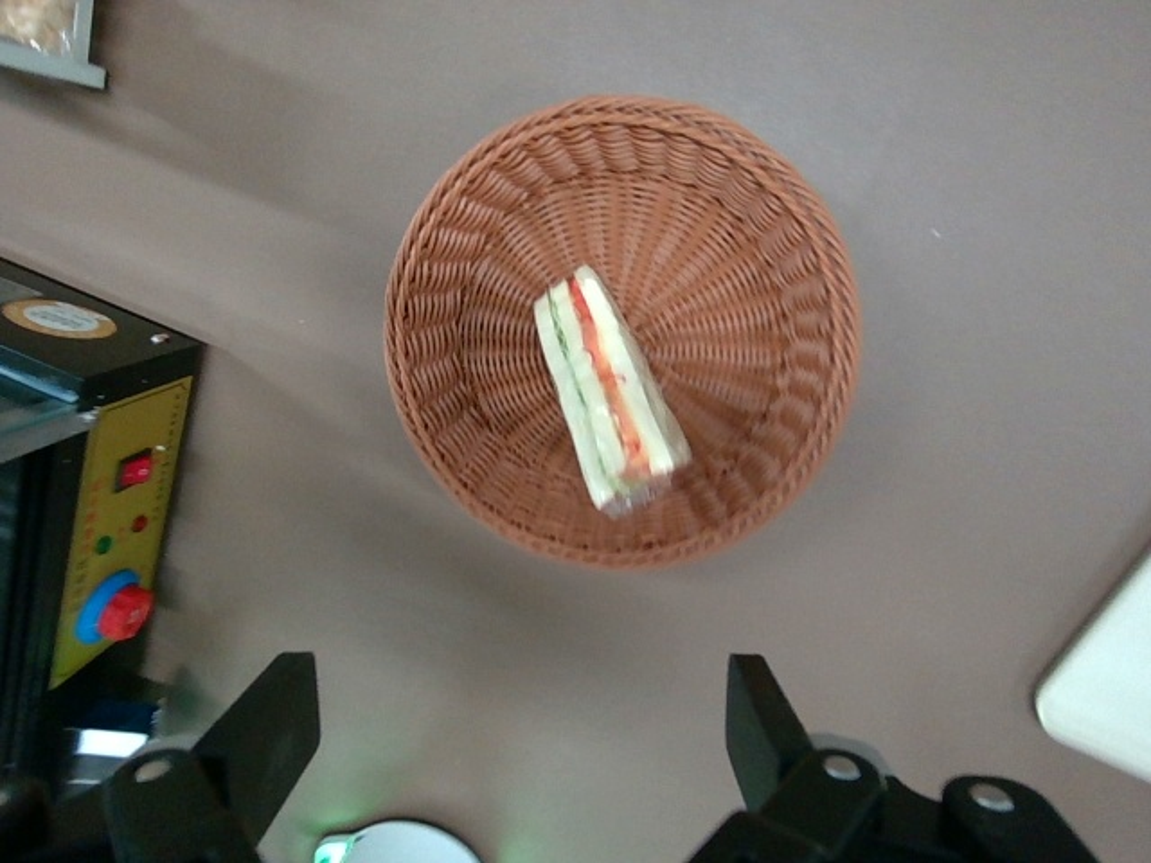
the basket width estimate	29.1cm.
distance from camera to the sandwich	40.1cm.
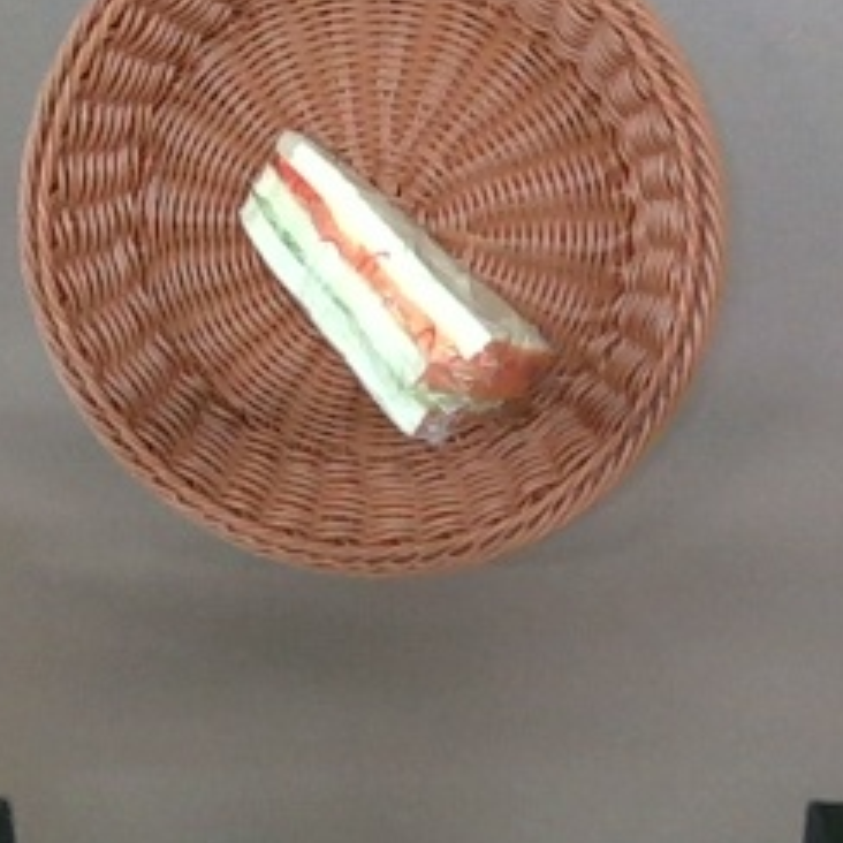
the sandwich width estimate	5.7cm.
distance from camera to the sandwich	51.8cm.
